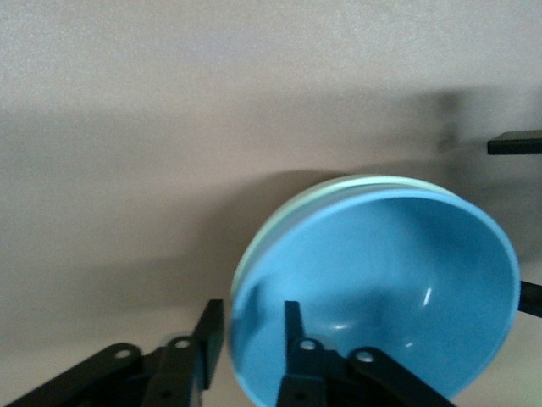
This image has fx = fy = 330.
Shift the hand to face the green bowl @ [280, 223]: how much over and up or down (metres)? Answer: right 0.013 and up 0.057
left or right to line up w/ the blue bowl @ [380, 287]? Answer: right
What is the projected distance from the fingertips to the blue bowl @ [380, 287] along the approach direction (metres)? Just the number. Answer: 0.035
